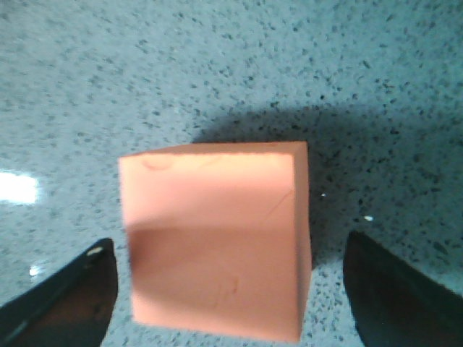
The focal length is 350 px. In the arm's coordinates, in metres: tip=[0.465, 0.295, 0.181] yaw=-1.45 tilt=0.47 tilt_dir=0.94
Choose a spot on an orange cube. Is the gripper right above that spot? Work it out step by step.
Orange cube: at (215, 212)
Going straight down, the gripper lands at: (236, 262)
Offset right in the picture ≈ 0.000 m
Offset up in the picture ≈ 0.019 m
Picture right, in the arm's axes = (cos(yaw), sin(yaw)) = (cos(-1.45), sin(-1.45)) = (0.121, -0.993)
Picture up, in the arm's axes = (-sin(yaw), cos(yaw)) = (0.993, 0.121)
Move = offset right × picture right + offset up × picture up = 0.000 × (0.121, -0.993) + 0.019 × (0.993, 0.121) = (0.019, 0.002) m
New position = tip + move = (0.465, 0.295) + (0.019, 0.002) = (0.484, 0.297) m
Length of the move = √(0.019² + 0.002²) = 0.019 m
Lined up (within 0.02 m)? 0.019 < 0.02, so yes
